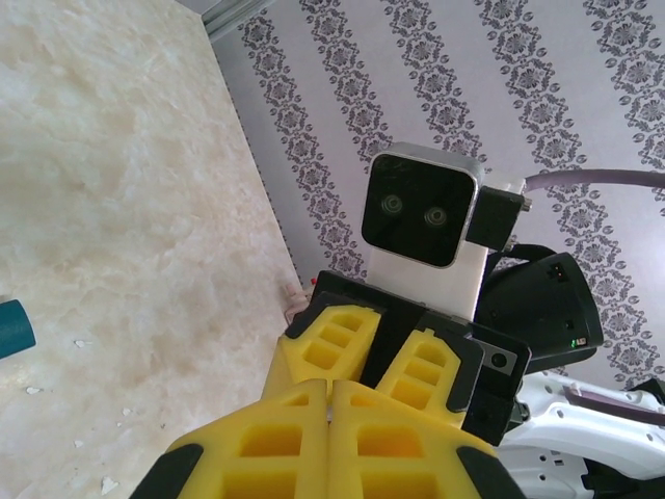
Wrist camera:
Of the pair the spot at (64, 70) and the spot at (260, 449), the one farther out is the spot at (64, 70).
The depth of the spot at (591, 150) is 63.1 cm.
The distance separating the spot at (61, 129) and the spot at (144, 400) is roughly 27.6 cm.
Along the camera's viewing axis, the spot at (61, 129) is 39.8 cm out.
The scene depth at the spot at (50, 156) is 37.6 cm.
